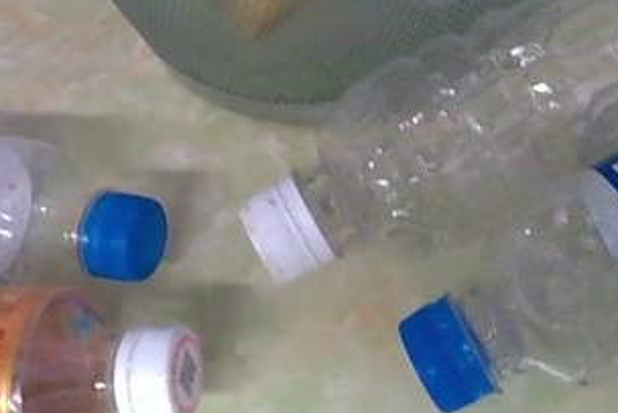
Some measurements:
> Move the blue cap at [450, 359], not the camera: which way, horizontally, gets it centred in the image? Return JSON.
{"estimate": "left"}
> From this view, does the blue cap at [450, 359] appear narrower than 4 cm? Return JSON.
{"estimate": true}
